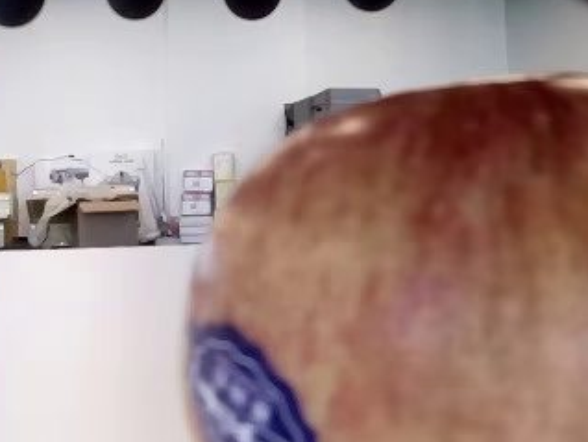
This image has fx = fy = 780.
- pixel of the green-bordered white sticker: No green-bordered white sticker in this image.
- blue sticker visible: YES.
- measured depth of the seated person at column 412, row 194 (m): Not in this picture.
